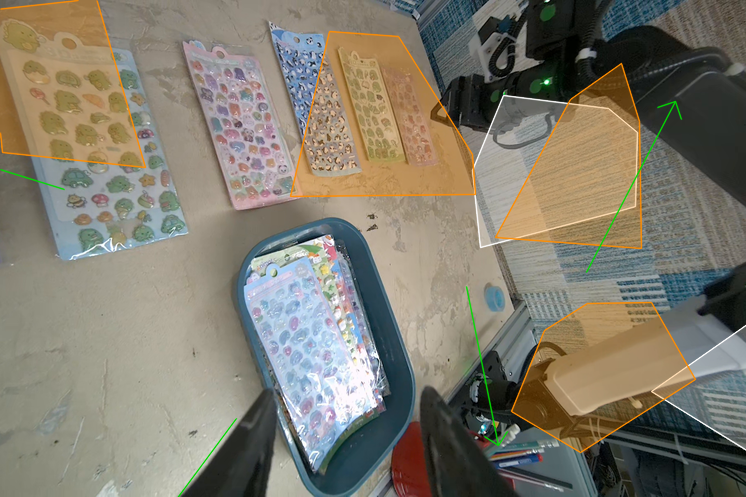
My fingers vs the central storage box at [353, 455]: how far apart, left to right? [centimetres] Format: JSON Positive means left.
{"left_cm": -0.3}

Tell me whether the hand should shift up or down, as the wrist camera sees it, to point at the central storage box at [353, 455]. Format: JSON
{"estimate": "down"}

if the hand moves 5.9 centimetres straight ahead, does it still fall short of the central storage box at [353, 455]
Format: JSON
{"estimate": true}

